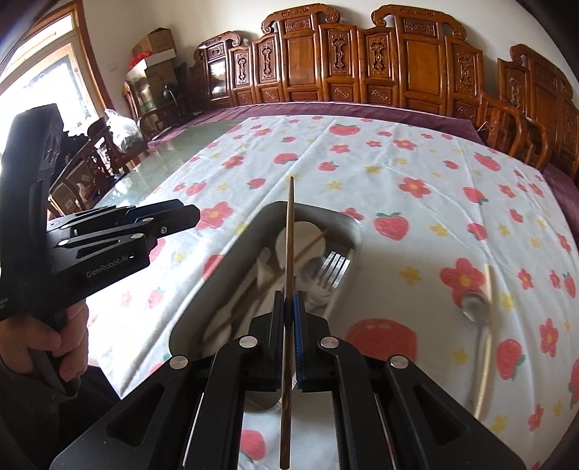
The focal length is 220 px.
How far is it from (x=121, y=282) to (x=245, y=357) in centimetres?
36.0

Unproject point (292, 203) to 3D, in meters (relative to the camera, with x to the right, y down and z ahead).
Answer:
(0.003, -0.031, 0.166)

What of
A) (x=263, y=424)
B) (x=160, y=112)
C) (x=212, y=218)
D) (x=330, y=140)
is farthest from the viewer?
(x=160, y=112)

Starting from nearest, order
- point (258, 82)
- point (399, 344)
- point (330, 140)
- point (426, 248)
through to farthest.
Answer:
1. point (399, 344)
2. point (426, 248)
3. point (330, 140)
4. point (258, 82)

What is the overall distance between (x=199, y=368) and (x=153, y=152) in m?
0.951

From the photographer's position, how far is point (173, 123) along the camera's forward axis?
142.4 centimetres

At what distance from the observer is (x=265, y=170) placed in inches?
16.73

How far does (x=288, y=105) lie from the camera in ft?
3.693

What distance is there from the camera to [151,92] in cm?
123.1

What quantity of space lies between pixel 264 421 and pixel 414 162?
0.470 m

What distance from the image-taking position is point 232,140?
58.4 cm

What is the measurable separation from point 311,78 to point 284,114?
351 millimetres

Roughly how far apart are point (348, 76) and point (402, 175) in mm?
1003

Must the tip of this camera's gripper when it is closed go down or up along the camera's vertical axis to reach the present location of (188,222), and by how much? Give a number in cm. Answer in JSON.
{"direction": "up", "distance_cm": 5.3}

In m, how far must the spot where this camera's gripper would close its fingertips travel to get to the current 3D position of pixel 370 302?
0.125

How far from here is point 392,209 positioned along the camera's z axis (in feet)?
0.975

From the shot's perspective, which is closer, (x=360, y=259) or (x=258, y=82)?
(x=360, y=259)

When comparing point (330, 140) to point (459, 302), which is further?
point (330, 140)

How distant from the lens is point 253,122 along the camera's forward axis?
662mm

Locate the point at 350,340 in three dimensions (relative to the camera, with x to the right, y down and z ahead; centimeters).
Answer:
(6.0, 9.4, 19.6)

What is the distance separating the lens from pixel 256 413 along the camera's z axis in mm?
163

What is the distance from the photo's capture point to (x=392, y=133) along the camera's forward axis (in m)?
0.459

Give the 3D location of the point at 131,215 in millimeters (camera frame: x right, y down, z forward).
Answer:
(-125, -23, 145)

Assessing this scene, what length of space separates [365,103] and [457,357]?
4.141ft

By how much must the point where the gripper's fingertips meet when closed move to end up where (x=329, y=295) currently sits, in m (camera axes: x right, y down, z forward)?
(0.043, 0.018, 0.100)

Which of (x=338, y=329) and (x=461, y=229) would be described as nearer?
(x=338, y=329)

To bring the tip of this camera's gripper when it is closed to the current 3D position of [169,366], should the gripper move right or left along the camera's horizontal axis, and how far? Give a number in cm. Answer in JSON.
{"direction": "left", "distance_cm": 4.1}
